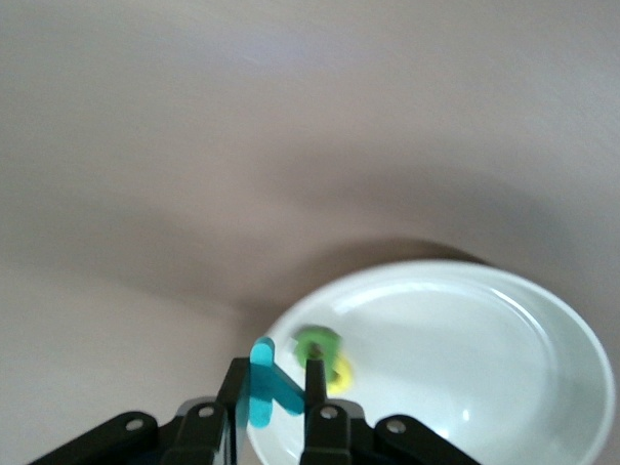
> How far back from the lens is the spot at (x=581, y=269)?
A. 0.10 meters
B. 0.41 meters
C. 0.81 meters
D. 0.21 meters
D
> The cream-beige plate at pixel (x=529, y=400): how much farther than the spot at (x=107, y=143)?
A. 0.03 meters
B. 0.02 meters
A
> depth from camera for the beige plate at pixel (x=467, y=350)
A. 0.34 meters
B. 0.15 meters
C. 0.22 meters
C
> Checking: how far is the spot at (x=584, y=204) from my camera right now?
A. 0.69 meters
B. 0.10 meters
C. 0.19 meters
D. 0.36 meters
C
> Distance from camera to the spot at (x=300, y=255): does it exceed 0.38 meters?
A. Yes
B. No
B
